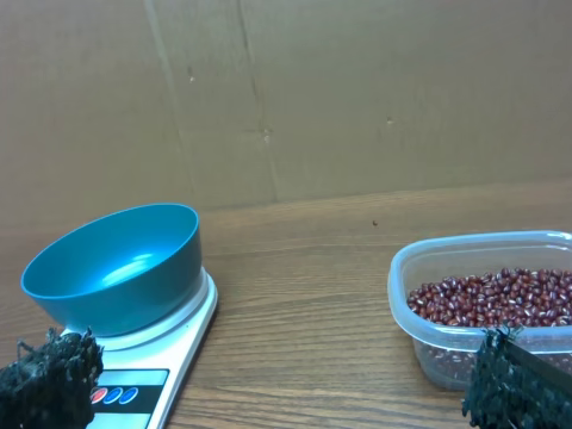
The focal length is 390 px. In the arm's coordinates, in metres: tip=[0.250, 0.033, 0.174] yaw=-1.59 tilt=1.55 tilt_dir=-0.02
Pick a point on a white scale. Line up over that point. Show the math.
White scale: at (148, 356)
Spot straight below the gripper: below the image
Gap right in the image ≈ -0.155 m
Gap up in the image ≈ 0.180 m
Image right, in the arm's axes = (cos(yaw), sin(yaw)) = (cos(-1.59), sin(-1.59)) = (-0.019, -1.000)
Image up, in the arm's axes = (-sin(yaw), cos(yaw)) = (1.000, -0.019)
Move = gap right × image right + gap up × image up = -0.155 × (-0.019, -1.000) + 0.180 × (1.000, -0.019) = (0.183, 0.152) m
Target = tip + move = (0.250, 0.033) + (0.183, 0.152) = (0.433, 0.185) m
Distance to move = √(0.183² + 0.152²) = 0.238 m
Lined up before the move (within 0.02 m)? 0.238 ≥ 0.02, so no
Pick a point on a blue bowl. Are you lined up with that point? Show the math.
Blue bowl: at (114, 267)
Spot straight below the gripper: below the image
Gap right in the image ≈ -0.228 m
Gap up in the image ≈ 0.300 m
Image right, in the arm's axes = (cos(yaw), sin(yaw)) = (cos(-1.59), sin(-1.59)) = (-0.019, -1.000)
Image up, in the arm's axes = (-sin(yaw), cos(yaw)) = (1.000, -0.019)
Move = gap right × image right + gap up × image up = -0.228 × (-0.019, -1.000) + 0.300 × (1.000, -0.019) = (0.304, 0.222) m
Target = tip + move = (0.250, 0.033) + (0.304, 0.222) = (0.554, 0.255) m
Distance to move = √(0.304² + 0.222²) = 0.376 m
Lined up (within 0.02 m)? 0.376 ≥ 0.02, so no
